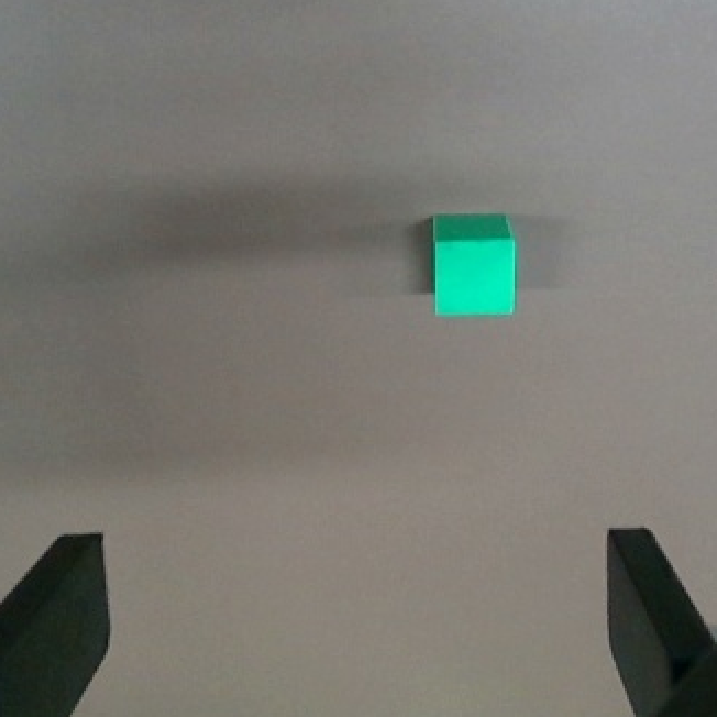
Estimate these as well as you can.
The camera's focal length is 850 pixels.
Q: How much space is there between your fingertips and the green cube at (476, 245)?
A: 8.6 in, roughly.
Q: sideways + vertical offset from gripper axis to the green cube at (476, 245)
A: Move 1.6 in to the right and 1.2 in up.
